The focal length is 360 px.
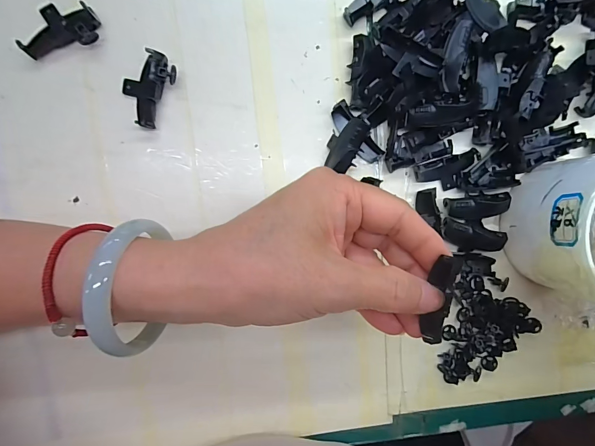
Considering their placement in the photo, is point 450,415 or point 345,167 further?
point 450,415

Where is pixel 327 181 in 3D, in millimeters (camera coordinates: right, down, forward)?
(14, -18, 158)

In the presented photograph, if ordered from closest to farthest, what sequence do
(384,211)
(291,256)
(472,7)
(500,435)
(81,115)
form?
(291,256) < (384,211) < (472,7) < (81,115) < (500,435)

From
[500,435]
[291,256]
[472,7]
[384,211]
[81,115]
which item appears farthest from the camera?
[500,435]

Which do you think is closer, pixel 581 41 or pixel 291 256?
pixel 291 256

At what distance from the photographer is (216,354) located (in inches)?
9.05

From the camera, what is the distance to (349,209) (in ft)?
0.519

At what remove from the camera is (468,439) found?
392 mm

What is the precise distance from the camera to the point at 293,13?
221 mm

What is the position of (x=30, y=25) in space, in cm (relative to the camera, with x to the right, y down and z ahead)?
(-14.4, -10.7, 21.9)

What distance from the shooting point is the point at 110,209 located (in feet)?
0.752

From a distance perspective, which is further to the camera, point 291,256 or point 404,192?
point 404,192

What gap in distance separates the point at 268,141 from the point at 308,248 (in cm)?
10.3

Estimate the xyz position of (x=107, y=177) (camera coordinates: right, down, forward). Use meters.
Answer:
(-0.110, -0.027, 0.228)

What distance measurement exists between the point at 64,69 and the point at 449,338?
286 millimetres

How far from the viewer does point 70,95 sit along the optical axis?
22.2cm

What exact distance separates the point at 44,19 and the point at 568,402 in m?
0.416

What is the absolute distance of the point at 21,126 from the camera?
0.224 meters

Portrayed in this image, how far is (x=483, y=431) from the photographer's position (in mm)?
395

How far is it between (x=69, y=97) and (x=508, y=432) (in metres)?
0.529

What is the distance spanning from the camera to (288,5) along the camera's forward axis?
22.1cm

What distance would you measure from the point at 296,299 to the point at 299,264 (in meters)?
0.014

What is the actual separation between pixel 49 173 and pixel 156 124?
0.067 metres
